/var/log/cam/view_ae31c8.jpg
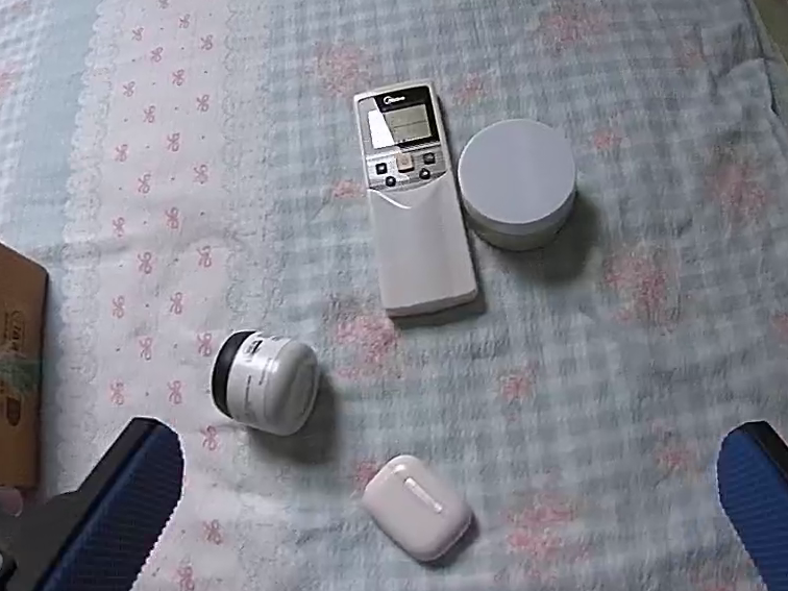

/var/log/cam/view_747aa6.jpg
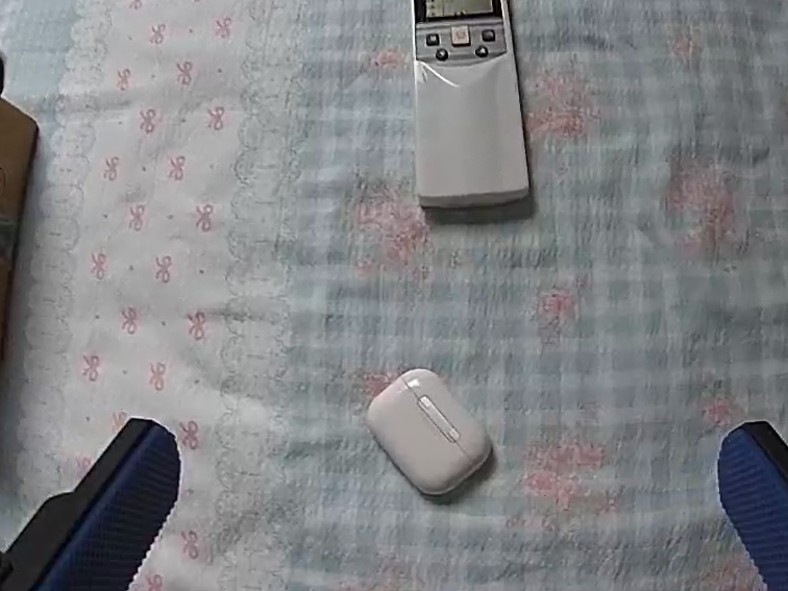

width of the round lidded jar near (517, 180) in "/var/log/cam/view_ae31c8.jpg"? 0.068 metres
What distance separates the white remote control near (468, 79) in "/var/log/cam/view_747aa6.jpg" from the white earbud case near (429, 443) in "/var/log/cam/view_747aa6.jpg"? 0.186 metres
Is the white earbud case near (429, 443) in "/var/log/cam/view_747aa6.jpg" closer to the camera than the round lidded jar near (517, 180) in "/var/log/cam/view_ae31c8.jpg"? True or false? true
